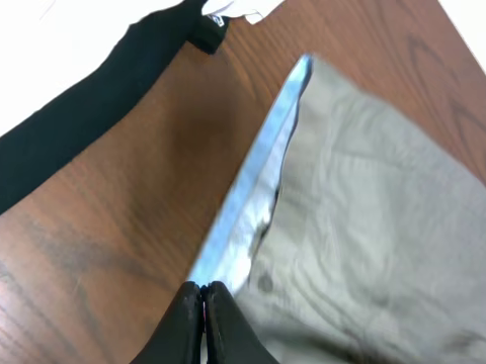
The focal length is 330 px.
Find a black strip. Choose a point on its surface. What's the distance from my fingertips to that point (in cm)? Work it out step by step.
Where the fingertips would meet: pixel (201, 298), depth ~ 9.5 cm
Black strip: pixel (6, 171), depth ~ 23.1 cm
Forward = object depth - fingertip depth = 23.1 - 9.5 = 13.6 cm
Right of the fingertips ~ -13.9 cm
Down from the fingertips ~ -4.2 cm
Total distance = sqrt(forward**2 + right**2 + down**2) = sqrt(13.6**2 + (-13.9)**2 + (-4.2)**2) = 19.9 cm
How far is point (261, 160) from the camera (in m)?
0.321
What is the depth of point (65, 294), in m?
0.242
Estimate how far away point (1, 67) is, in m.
0.229
